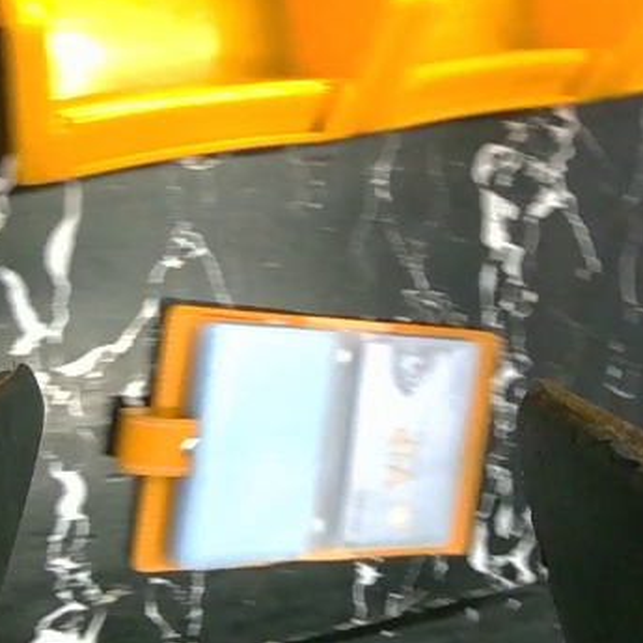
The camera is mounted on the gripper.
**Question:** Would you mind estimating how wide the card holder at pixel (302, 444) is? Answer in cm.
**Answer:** 9.9 centimetres

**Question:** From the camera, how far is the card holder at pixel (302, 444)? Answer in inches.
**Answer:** 12.7 inches

